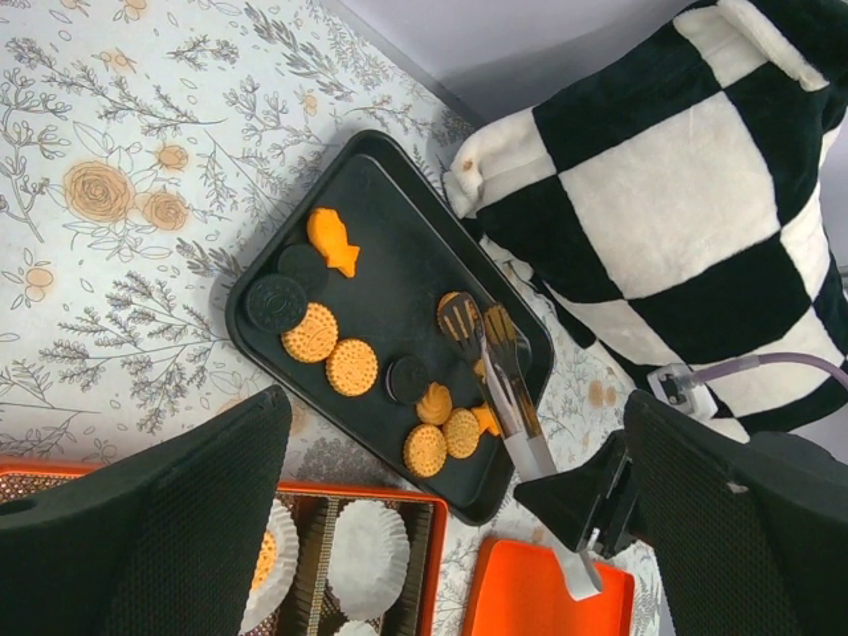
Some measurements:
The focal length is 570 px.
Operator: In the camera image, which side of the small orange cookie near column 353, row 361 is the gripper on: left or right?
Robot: Right
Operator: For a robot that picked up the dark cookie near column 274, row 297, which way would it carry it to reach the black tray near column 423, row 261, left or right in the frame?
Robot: Right
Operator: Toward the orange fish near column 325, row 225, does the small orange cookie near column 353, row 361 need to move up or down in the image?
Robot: Up
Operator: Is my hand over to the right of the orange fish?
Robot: Yes
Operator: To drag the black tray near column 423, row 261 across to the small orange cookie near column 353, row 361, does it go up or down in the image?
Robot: Down
